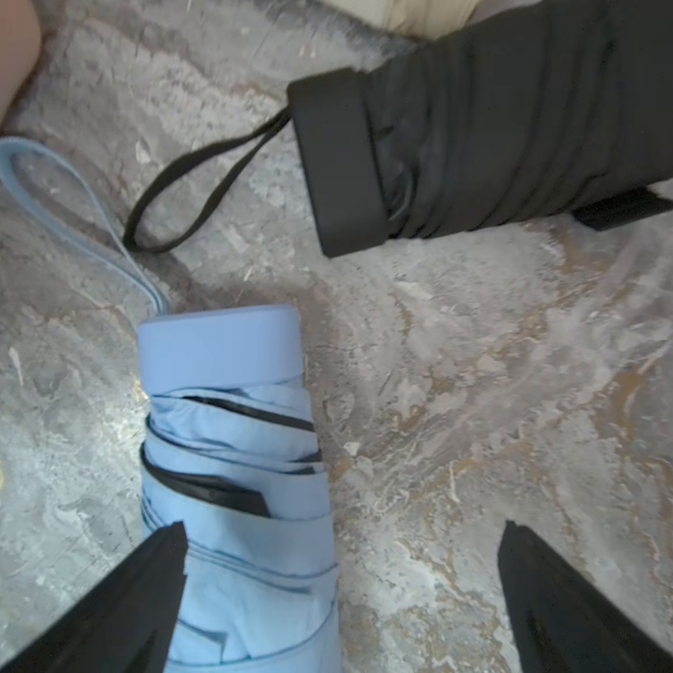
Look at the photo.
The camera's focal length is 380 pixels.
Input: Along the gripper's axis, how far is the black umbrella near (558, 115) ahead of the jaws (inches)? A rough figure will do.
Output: 3
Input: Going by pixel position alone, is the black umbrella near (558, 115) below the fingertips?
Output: No.
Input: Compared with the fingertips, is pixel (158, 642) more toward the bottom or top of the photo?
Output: Bottom.
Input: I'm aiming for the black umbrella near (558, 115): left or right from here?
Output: right
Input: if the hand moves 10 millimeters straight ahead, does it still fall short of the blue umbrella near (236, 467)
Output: Yes.
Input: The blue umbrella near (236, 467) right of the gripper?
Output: No.
